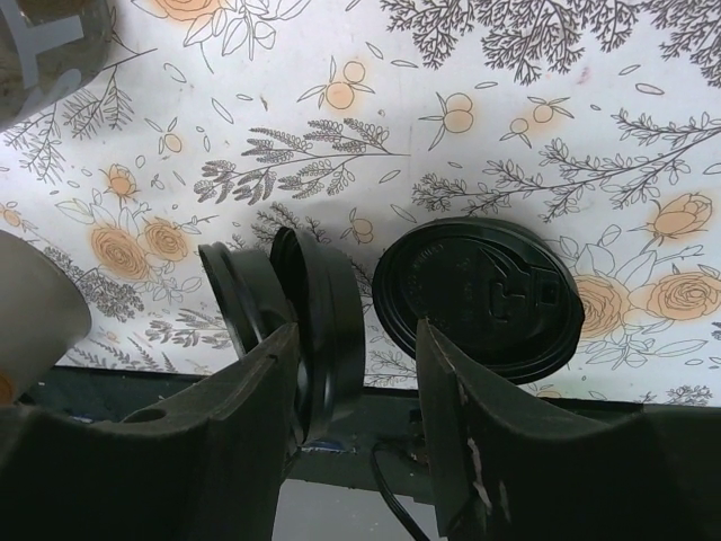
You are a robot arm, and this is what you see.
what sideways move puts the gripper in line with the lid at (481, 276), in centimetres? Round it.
6 cm right or so.
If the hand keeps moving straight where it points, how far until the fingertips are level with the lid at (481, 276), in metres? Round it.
Approx. 0.05 m.
